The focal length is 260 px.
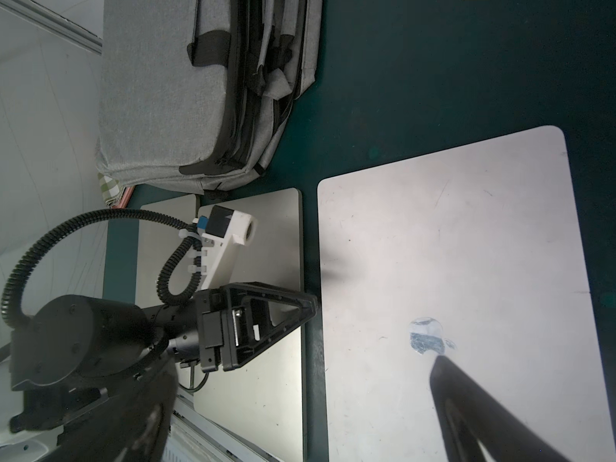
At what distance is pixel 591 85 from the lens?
0.662 ft

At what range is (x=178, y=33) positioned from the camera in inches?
13.36

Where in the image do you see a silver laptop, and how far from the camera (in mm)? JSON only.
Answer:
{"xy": [442, 260], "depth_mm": 242}

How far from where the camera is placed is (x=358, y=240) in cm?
28.6

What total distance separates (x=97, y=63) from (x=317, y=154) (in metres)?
0.80

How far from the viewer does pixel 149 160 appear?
0.36 meters

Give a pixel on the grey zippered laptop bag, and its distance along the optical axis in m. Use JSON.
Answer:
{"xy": [163, 92], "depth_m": 0.350}

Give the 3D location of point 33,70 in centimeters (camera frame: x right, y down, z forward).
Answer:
(-67.2, -36.5, 59.3)

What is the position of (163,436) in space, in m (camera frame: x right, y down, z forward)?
(-0.053, 0.069, 0.092)

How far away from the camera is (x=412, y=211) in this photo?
10.23 inches

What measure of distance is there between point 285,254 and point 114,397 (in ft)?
0.68

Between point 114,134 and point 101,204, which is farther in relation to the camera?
point 101,204

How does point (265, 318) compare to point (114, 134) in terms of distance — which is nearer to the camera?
point (265, 318)

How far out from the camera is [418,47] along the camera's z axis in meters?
0.27

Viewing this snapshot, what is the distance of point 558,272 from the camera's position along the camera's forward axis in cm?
20.2

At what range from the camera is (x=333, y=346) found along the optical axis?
29.3 centimetres

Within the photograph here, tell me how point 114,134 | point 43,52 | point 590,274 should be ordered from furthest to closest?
point 43,52
point 114,134
point 590,274

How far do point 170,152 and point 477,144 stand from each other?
1.147 feet

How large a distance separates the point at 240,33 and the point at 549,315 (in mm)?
393
